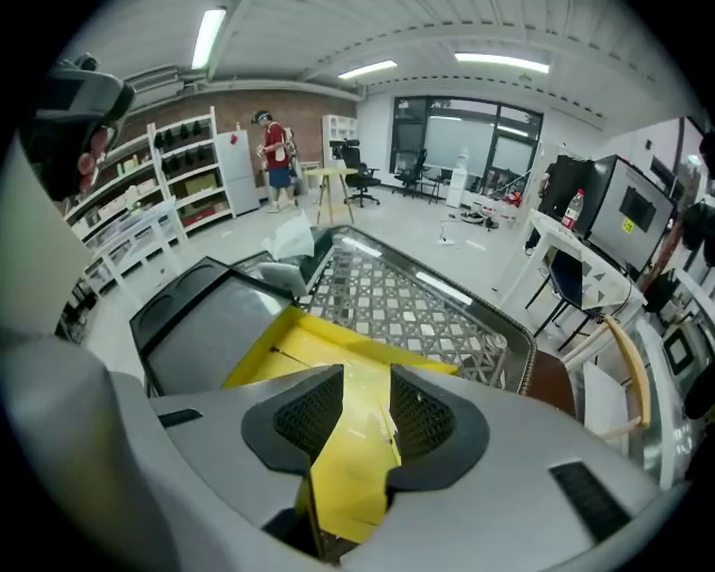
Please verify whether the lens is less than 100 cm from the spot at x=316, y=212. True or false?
False.

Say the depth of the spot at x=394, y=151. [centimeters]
377.8 cm from the camera.

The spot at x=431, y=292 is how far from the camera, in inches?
Somewhere near 13.3 in.

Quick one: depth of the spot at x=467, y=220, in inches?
99.6 in or so.

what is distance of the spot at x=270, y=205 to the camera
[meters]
Roughly 2.900 m.

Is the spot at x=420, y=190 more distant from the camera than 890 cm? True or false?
False.

